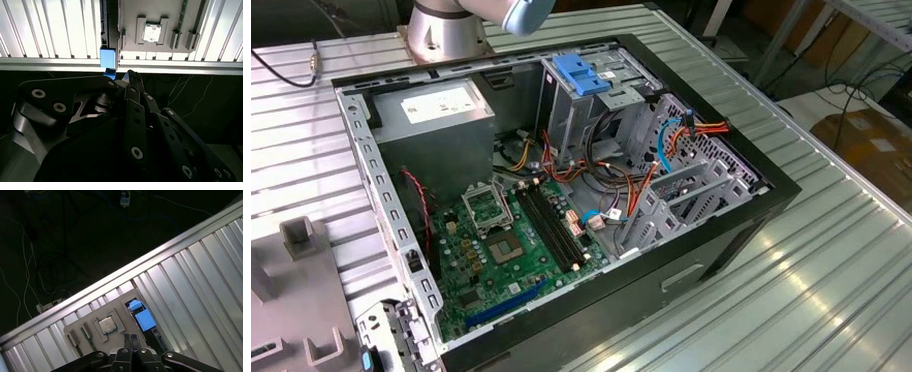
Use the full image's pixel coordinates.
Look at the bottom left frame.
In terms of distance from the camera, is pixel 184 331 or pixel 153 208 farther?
pixel 153 208

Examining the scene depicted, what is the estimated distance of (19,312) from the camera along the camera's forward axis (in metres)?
1.233

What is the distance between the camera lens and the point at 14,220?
49.69 inches

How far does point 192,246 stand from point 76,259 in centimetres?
101.9

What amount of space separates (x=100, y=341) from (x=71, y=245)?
105.1cm

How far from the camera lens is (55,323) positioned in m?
0.375

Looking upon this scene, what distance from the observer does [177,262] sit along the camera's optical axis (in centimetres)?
37.5

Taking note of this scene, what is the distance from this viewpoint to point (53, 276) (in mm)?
1231

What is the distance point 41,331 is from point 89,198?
1.191 meters

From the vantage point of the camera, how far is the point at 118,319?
0.354 meters

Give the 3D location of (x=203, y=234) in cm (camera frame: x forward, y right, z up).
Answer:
(37.4, 20.8, 12.3)

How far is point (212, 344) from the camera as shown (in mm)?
360

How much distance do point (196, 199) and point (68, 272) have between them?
1.217m

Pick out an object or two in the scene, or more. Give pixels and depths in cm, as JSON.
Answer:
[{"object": "ribbed aluminium table", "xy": [189, 285], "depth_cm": 36.9}, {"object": "grey fixture plate", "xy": [118, 310], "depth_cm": 36.2}, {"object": "blue-railed black-silver hard disk", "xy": [141, 317], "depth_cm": 21.2}]

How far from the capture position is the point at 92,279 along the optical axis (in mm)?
1215

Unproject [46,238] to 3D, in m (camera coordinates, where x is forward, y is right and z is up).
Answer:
(1.244, -0.622, 0.373)

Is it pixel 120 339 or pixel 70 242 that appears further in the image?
pixel 70 242
